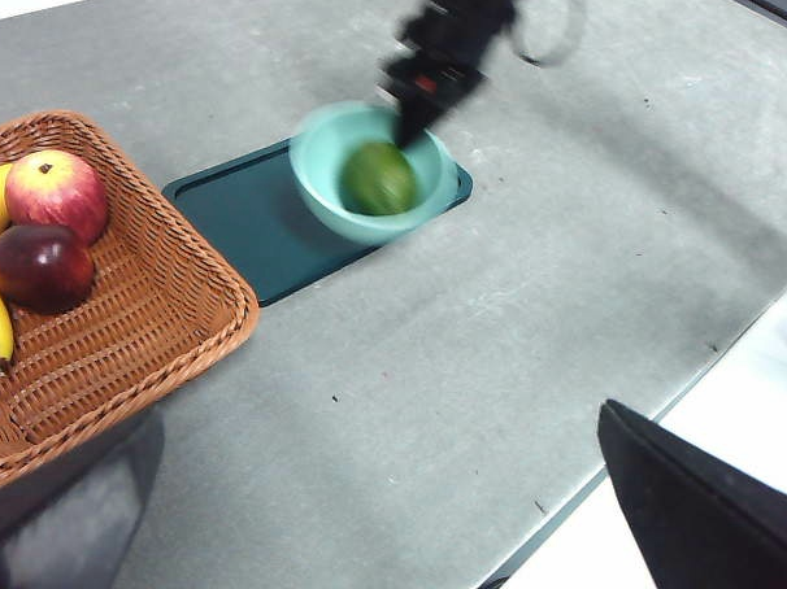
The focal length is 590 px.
To keep the part of the tray at [264, 226] in the shot while discarding one half, right or left, which half goes?
=> right
Because of the basket at [103, 343], which side of the frame is the risky lane, left or right?
=> left
A card covers exactly one half of the image, right or left. Which half must it be if the part of the basket at [103, 343] is showing?
=> right
Imagine wiping the image blank with a sideways stroke beginning at the left border. Does the tray at [264, 226] vanish ahead of the centre point?
=> yes
